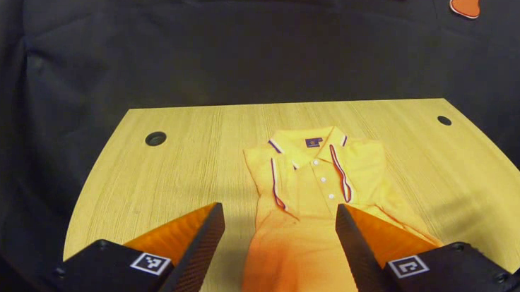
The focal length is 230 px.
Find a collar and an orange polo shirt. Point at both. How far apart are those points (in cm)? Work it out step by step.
Collar: at (303, 145), depth ≈ 49.7 cm
Orange polo shirt: at (316, 170), depth ≈ 43.8 cm
Gap across the image ≈ 5.3 cm
Depth gap = 49.7 − 43.8 = 5.9 cm
Total distance = √(gap across the image² + depth gap²) = √(5.3² + 5.9²) = 7.9 cm
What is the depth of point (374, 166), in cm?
44.4
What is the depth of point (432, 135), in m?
0.543
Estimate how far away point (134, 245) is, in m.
0.077
